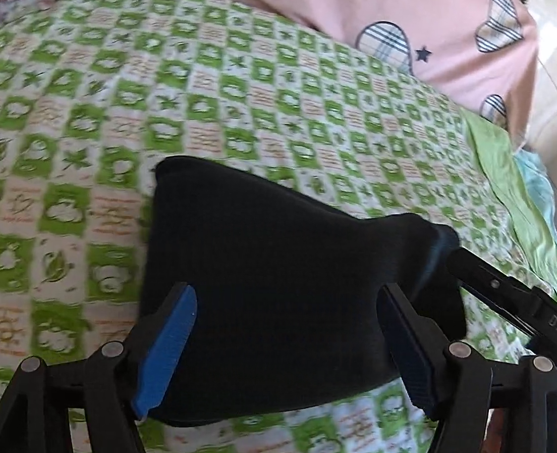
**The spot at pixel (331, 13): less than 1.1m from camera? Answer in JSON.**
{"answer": true}

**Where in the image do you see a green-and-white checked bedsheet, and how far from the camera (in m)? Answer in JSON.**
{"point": [41, 179], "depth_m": 0.193}

